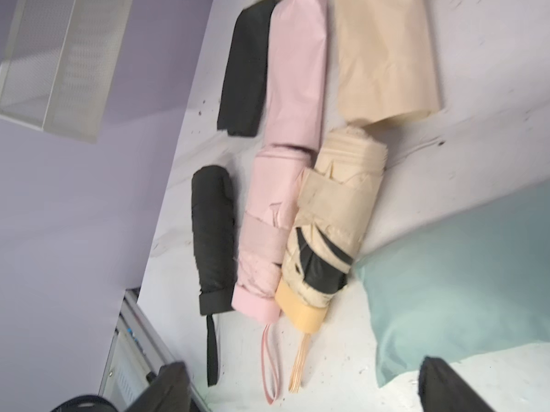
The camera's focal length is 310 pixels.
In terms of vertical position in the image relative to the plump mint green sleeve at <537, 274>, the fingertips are further down.
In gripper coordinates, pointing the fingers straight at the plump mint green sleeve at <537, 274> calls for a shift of 5.3 in right and 1.0 in down.
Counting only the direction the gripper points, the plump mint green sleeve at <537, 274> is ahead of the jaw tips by 3.2 in.
